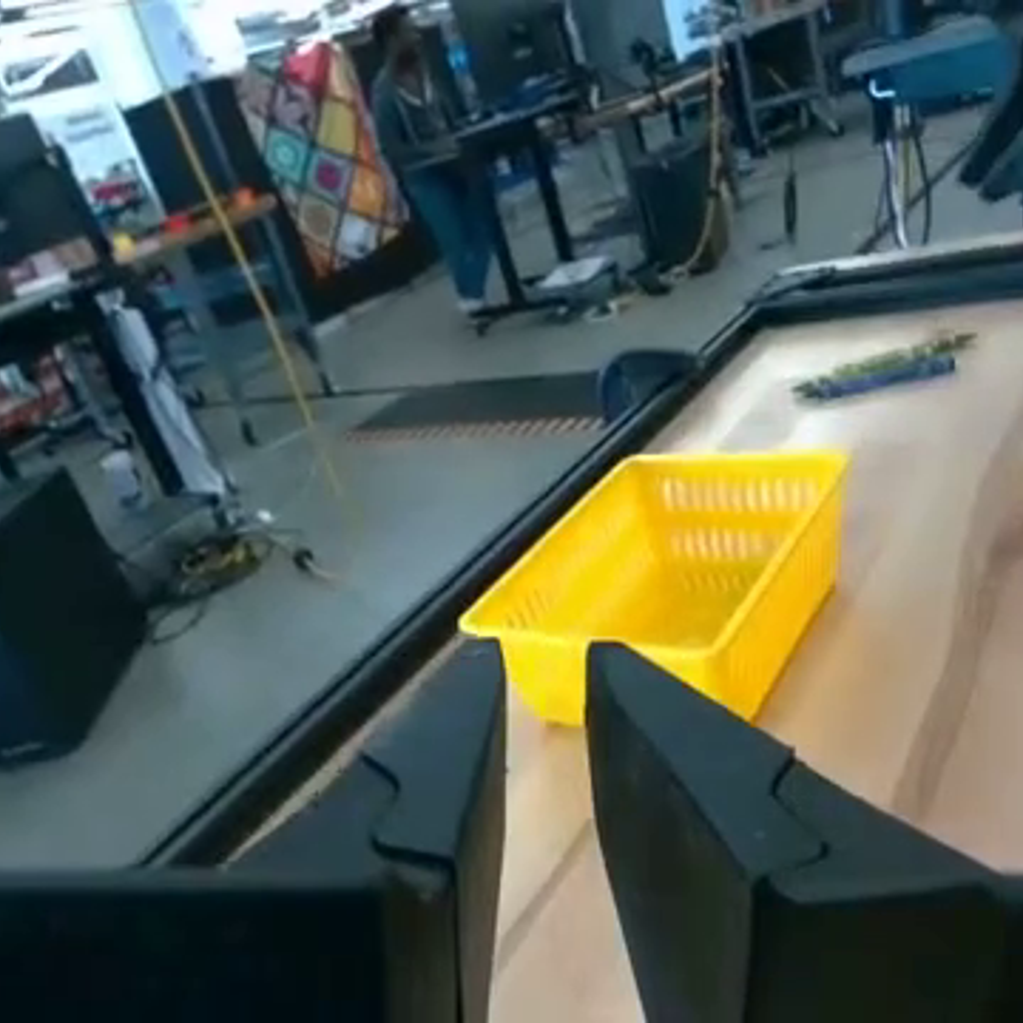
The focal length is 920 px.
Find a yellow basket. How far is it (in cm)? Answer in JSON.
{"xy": [677, 569], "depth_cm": 45.7}
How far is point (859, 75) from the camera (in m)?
1.069
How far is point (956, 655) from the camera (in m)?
0.345
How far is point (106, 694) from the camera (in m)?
2.474
